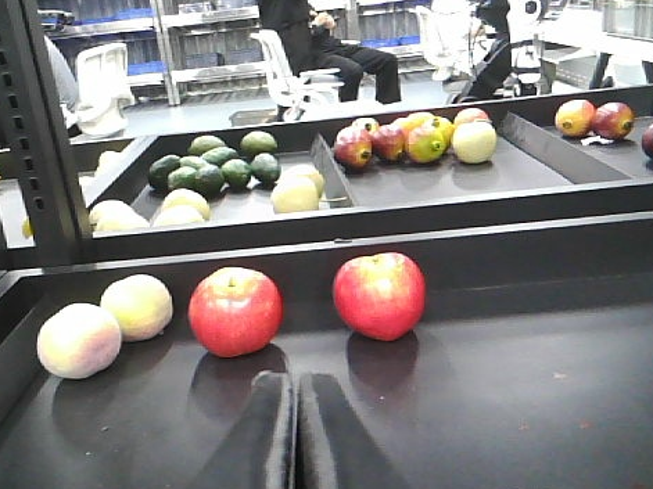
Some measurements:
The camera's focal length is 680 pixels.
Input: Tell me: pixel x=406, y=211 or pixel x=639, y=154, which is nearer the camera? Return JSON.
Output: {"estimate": "pixel x=406, y=211"}
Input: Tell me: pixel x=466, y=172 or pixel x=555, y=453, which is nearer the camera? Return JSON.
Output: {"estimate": "pixel x=555, y=453"}
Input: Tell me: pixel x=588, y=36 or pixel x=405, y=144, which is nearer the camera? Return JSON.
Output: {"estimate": "pixel x=405, y=144"}
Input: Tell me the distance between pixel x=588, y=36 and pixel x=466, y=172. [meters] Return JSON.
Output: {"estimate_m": 1.59}
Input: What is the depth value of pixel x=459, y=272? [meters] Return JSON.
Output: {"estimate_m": 0.82}
